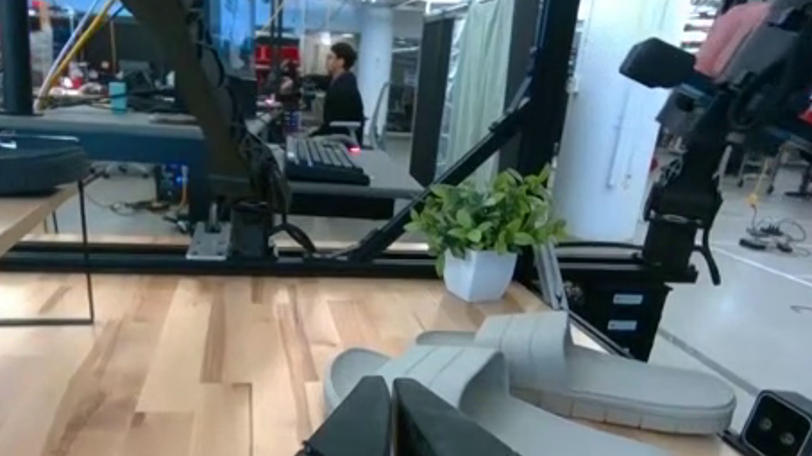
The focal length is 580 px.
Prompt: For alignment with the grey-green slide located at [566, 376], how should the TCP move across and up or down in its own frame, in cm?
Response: Go 17.2 cm right and 16.0 cm down.

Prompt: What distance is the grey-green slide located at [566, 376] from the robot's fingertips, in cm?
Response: That's about 39.5 cm.

